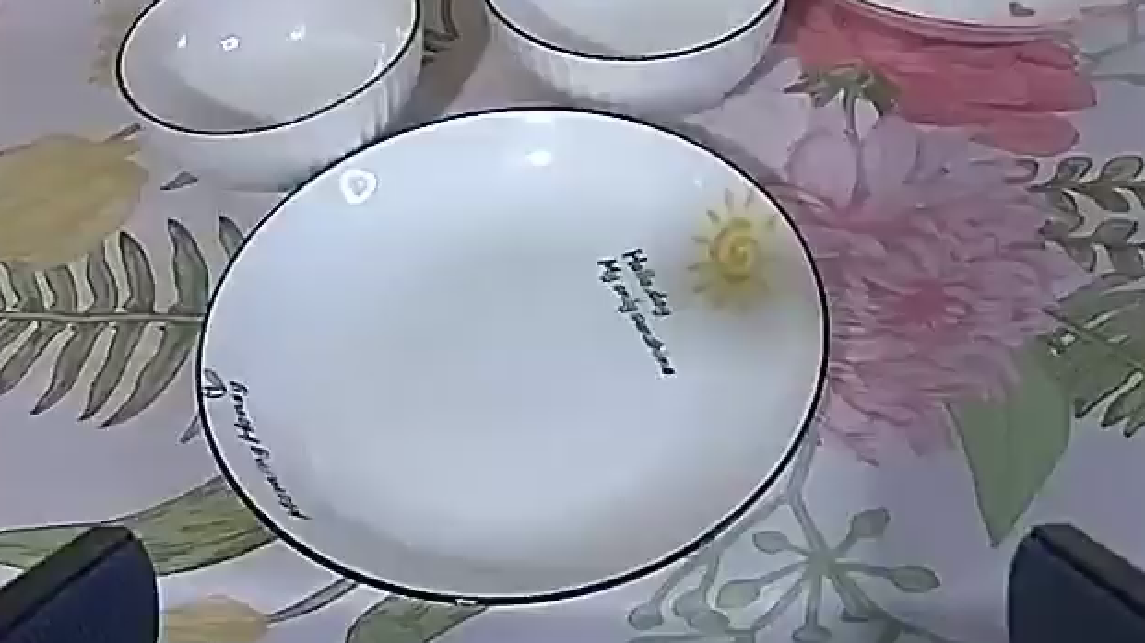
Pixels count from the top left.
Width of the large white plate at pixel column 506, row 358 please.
20.4 cm
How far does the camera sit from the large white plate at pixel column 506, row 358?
46.9 cm
